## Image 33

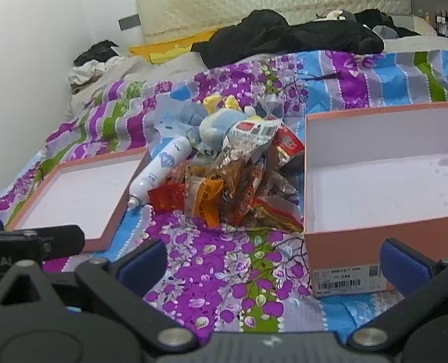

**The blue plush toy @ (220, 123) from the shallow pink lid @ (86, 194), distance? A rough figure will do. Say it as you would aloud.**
thirty-eight centimetres

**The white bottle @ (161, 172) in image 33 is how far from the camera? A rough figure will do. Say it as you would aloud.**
seventy-one centimetres

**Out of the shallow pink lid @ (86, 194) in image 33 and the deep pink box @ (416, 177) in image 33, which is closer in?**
the deep pink box

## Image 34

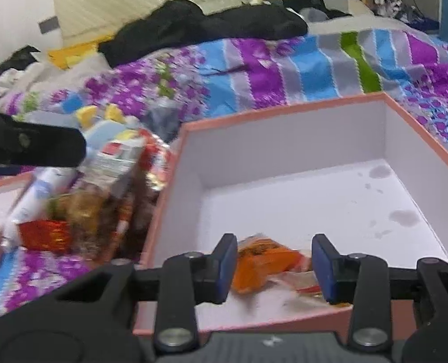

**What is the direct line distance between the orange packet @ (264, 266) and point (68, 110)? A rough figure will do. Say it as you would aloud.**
seventy-one centimetres

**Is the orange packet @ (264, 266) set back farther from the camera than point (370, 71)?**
no

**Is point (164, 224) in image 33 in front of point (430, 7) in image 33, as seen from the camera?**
yes

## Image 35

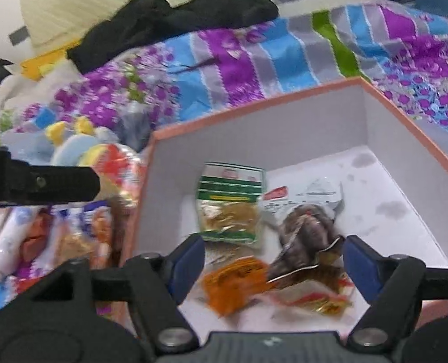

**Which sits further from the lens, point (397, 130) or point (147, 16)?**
point (147, 16)

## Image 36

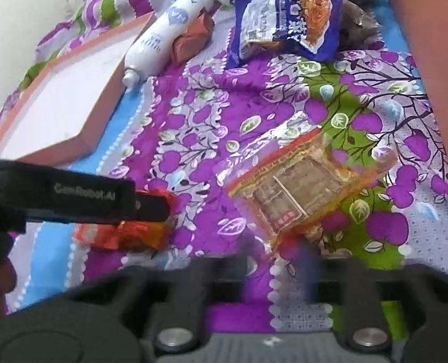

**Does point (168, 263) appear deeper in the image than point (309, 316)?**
yes

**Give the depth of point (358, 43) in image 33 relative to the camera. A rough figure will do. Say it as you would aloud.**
ninety-four centimetres

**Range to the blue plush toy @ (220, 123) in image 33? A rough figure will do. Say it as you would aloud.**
seventy-two centimetres

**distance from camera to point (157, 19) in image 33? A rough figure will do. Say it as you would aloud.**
two hundred five centimetres

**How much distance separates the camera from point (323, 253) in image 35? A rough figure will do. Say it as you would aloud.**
thirty-two centimetres

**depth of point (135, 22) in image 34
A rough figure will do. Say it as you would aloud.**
one hundred five centimetres

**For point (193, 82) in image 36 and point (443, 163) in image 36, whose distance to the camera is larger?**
point (193, 82) in image 36

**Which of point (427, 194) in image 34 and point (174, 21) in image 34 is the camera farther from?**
point (174, 21) in image 34

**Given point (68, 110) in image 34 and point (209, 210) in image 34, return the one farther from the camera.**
point (68, 110) in image 34

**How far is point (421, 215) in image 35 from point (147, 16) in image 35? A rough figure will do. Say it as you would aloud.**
ninety-three centimetres

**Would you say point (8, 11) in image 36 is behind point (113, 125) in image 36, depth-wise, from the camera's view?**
yes

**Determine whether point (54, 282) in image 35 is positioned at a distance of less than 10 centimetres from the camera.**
yes

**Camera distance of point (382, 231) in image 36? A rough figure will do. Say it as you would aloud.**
nineteen centimetres

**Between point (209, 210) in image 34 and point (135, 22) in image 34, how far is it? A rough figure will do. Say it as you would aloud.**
eighty-seven centimetres

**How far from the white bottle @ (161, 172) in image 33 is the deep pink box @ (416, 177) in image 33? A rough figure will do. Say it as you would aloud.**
fifty-two centimetres

